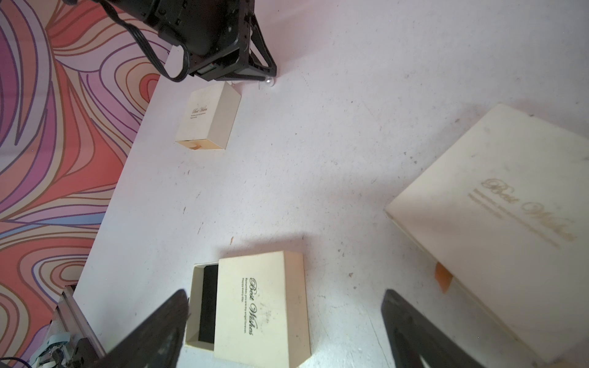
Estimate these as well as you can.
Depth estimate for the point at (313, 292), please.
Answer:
18.9 cm
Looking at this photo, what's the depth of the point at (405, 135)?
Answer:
18.6 cm
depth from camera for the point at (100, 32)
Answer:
52.8 cm
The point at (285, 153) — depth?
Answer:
25.6 cm
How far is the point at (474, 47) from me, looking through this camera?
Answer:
17.8 cm
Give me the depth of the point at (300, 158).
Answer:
24.2 cm
